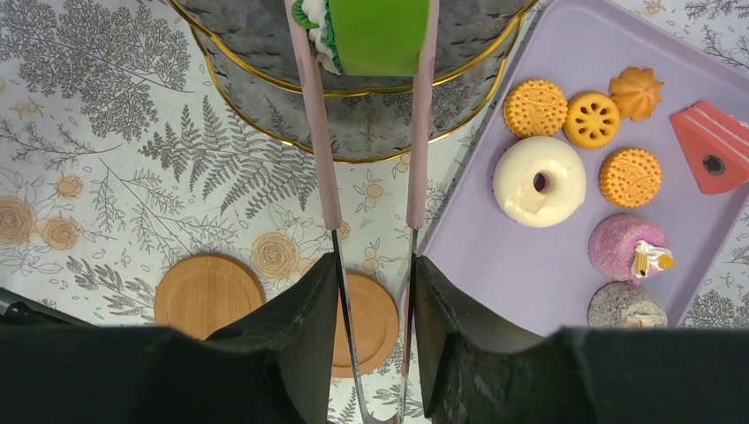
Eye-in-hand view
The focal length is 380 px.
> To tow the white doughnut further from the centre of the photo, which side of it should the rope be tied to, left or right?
right
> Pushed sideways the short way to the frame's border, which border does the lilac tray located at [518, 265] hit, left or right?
right
